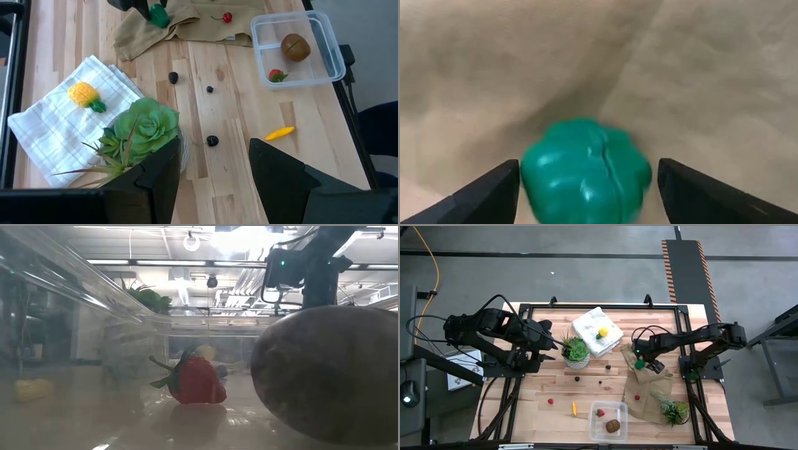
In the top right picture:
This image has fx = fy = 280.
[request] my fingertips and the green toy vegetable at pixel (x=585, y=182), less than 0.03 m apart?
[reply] yes
